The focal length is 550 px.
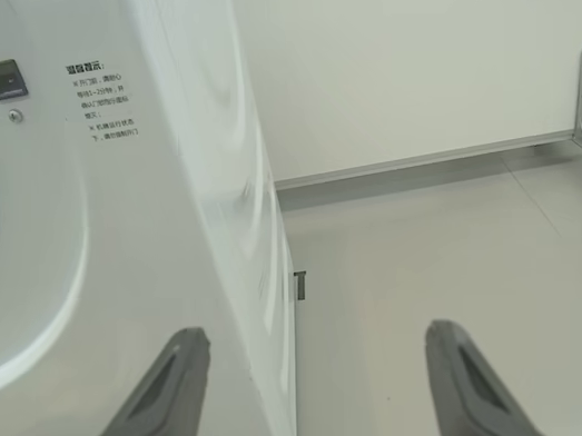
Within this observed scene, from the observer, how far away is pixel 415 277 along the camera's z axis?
0.835 m

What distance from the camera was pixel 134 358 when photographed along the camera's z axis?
0.435m

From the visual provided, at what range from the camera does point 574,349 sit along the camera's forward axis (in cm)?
65.0

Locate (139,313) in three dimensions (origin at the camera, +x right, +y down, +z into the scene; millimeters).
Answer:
(-112, 71, 412)

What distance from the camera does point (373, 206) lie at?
3.437ft

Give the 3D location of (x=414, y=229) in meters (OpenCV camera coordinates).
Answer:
(0.214, 0.020, 0.949)

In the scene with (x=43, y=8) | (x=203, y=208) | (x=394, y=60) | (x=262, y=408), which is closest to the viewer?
(x=43, y=8)

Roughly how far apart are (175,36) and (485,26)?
0.700 metres

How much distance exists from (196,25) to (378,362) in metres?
0.457

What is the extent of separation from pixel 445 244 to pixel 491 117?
267 millimetres

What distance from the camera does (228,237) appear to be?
0.432 meters

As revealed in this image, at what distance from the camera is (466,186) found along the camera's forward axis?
41.12 inches

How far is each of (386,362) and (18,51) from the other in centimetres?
53.6

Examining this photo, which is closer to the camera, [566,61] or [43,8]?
[43,8]

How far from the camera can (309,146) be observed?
100.6cm

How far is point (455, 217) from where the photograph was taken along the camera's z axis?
0.960 meters

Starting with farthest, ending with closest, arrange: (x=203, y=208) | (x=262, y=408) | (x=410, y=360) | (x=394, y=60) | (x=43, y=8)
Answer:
(x=394, y=60) → (x=410, y=360) → (x=262, y=408) → (x=203, y=208) → (x=43, y=8)

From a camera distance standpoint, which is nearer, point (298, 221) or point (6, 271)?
point (6, 271)

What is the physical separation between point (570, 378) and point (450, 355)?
0.623 m

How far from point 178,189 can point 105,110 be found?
63mm

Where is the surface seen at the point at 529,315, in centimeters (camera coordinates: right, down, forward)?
(31.9, 13.0, 71.8)

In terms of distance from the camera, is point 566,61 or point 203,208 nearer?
point 203,208

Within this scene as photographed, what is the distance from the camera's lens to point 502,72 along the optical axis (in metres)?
0.957
